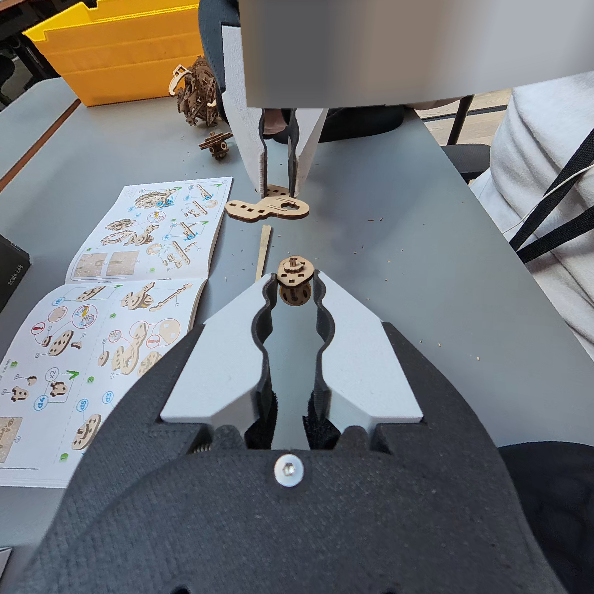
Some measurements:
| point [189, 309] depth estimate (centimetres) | 19.7 |
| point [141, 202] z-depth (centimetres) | 29.6 |
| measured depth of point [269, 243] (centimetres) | 24.3 |
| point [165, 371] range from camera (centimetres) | 7.6 |
